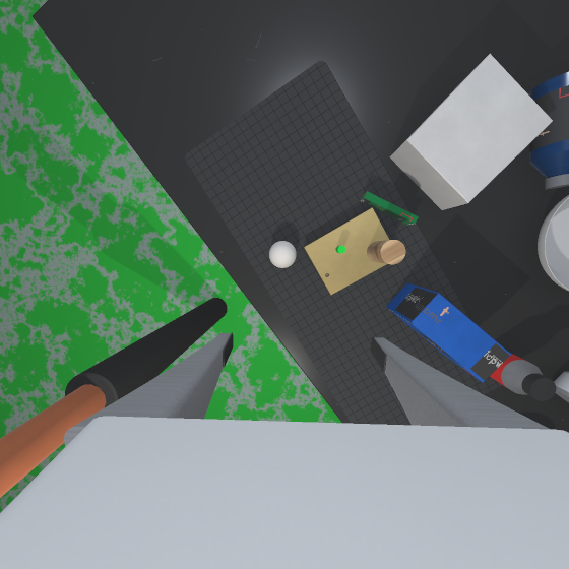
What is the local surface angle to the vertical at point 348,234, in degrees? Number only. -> 90
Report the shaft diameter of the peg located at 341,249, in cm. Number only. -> 1.1
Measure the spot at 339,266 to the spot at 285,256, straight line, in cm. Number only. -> 8.3
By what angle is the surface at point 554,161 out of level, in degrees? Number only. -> 62
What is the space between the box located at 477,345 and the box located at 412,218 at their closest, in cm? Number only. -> 8.6
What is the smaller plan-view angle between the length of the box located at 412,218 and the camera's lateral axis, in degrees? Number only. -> 26
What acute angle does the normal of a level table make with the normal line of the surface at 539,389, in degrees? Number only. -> 0
